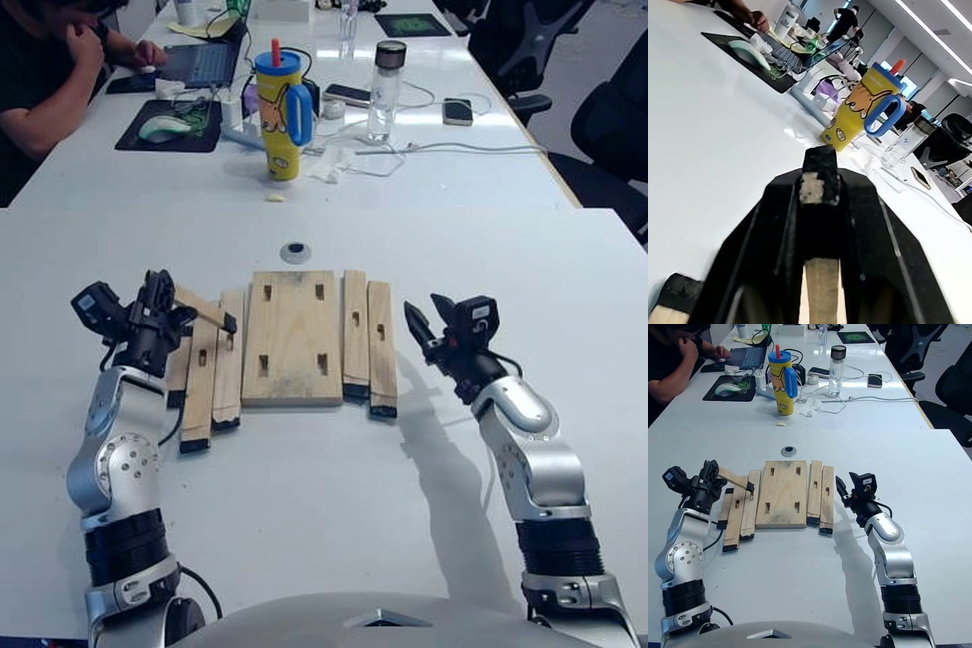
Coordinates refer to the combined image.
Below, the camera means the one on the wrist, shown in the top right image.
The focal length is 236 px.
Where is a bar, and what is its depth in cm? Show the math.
Position in the image: (822, 298)
Endpoints: (807, 294), (838, 294)
Size in pixels = 838 - 807 = 31 px
Real size ≈ 1.1 cm
Depth = focal length × real size / size in pixels = 236 × 1.1 / 31 = 8.4 cm
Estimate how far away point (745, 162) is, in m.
0.30
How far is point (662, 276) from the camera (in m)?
0.15
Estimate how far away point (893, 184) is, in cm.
65.3
